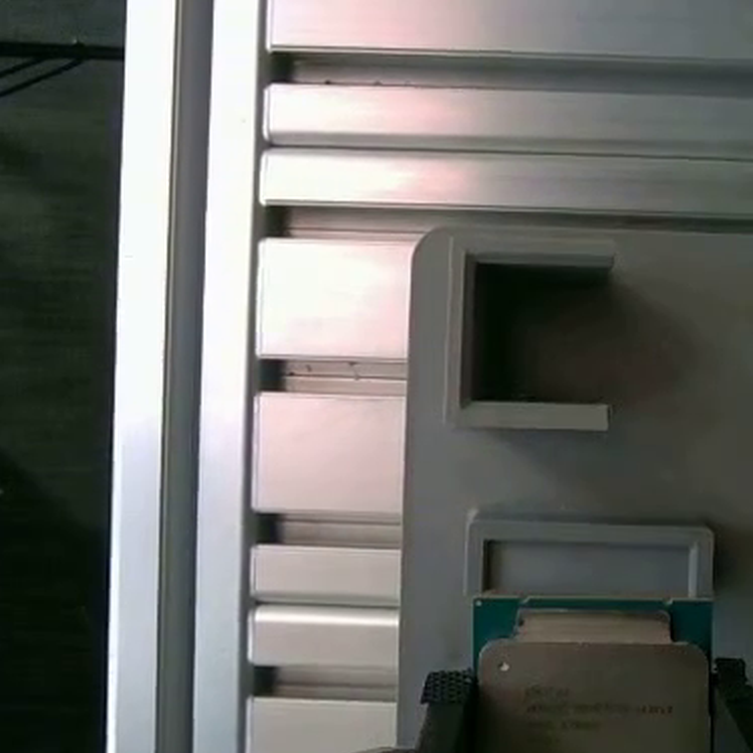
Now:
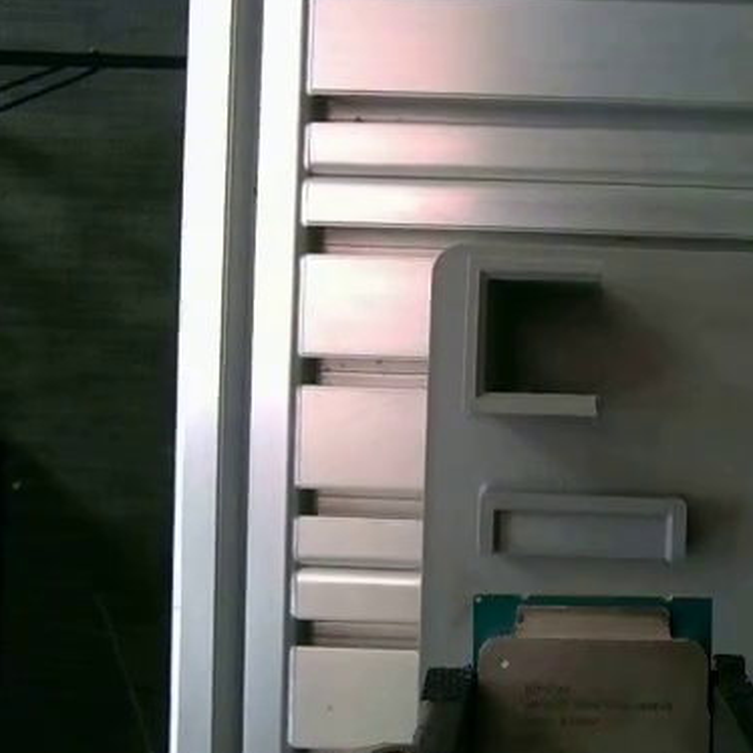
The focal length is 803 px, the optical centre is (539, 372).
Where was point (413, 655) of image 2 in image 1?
[385, 705]
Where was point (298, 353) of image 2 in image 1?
[256, 354]
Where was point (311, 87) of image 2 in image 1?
[271, 42]
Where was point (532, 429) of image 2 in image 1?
[529, 444]
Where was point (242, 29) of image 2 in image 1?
out of view
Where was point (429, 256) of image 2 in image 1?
[409, 240]
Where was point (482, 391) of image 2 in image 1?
[469, 399]
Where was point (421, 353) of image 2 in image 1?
[400, 353]
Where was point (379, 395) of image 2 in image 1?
[350, 403]
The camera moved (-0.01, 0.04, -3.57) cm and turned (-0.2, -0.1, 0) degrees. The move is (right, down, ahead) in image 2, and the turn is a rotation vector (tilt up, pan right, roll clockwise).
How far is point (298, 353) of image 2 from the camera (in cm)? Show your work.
In image 1: (256, 354)
Lens distortion: small
Without the rotation = (256, 354) rotated by (0.2, 0.1, 0) degrees = (258, 351)
Parallax in x = 258 − 298 = -40 px
Pixels from centre = 258 − 539 = -281 px
Depth = (focal length × move right − pixels from centre × move ahead) / parallax = (803 × (-0.01) − (-281) × (-3.57)) / (-40) = (-8.03 − 1003.17) / (-40) = -1011.2 / (-40) = 25.3 cm
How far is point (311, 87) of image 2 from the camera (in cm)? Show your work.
In image 1: (271, 42)
Lens distortion: small
Without the rotation = (271, 42) rotated by (0.2, 0.1, 0) degrees = (272, 39)
Parallax in y = 39 − 87 = -48 px
Pixels from centre = 39 − 372 = -333 px
Depth = (focal length × move down − pixels from centre × move ahead) / parallax = (803 × 0.04 − (-333) × (-3.57)) / (-48) = (32.12 − 1188.81) / (-48) = -1156.69 / (-48) = 24.1 cm
